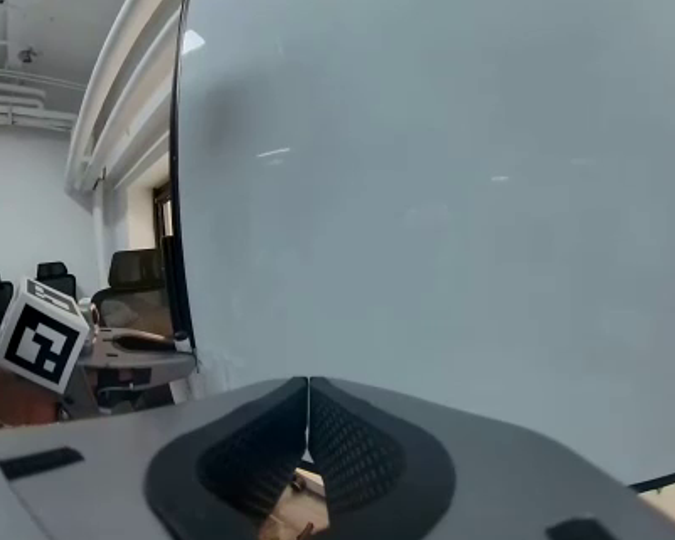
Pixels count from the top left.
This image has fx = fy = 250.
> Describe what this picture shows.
A gripper with dark, textured fingers faces a large, blank, glossy pale panel, with office chairs, a desk, ceiling pipes and a cube with a black-and-white marker pattern visible at the left.
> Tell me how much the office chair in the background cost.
Can't tell from the photo.
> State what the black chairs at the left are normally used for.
Sitting on.
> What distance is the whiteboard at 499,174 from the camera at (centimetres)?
17.8
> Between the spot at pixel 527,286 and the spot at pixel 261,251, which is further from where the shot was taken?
spot at pixel 261,251
